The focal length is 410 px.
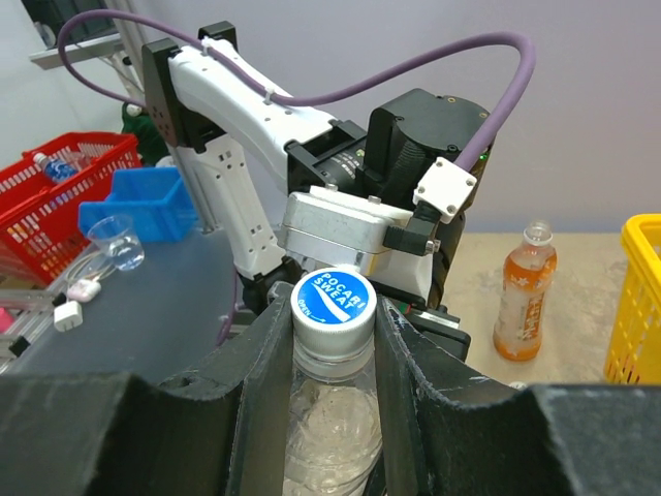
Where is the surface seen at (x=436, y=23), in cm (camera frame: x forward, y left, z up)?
(60.5, -14.7, 34.7)

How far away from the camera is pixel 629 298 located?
0.433 m

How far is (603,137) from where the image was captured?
66.9cm

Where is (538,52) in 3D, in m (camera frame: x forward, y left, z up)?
(0.605, -0.301, 0.304)

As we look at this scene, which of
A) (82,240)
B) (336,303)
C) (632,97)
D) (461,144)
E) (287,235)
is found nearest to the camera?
(336,303)

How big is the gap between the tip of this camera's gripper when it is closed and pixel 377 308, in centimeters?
2.4

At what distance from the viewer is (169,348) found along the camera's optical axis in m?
0.677

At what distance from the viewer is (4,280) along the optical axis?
41.68 inches

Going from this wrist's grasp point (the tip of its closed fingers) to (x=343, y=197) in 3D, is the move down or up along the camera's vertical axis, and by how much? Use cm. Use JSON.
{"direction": "up", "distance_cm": 4.1}

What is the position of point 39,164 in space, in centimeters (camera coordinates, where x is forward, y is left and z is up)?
(116.9, 87.1, 26.1)

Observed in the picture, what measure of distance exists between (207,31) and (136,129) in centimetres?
121.0

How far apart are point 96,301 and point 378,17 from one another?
727 millimetres

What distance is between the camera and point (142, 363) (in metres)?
0.661

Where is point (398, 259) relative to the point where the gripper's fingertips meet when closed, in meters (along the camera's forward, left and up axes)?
(0.032, -0.028, 0.015)

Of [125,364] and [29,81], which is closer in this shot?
[125,364]

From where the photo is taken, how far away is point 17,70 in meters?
2.059

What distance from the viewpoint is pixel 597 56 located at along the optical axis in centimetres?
59.5

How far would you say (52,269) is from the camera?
100.4 centimetres

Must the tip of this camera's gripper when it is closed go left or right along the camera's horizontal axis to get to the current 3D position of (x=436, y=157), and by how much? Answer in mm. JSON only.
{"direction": "right", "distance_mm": 51}

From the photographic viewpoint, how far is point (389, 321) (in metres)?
0.110

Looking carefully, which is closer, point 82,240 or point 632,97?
point 632,97

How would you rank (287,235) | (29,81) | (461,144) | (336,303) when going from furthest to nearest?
(29,81) → (461,144) → (287,235) → (336,303)

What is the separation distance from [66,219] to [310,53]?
764 millimetres

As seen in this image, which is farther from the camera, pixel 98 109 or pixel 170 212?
pixel 98 109

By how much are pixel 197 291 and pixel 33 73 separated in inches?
85.80

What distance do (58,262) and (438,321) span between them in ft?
3.661

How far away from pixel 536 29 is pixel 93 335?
0.883 metres
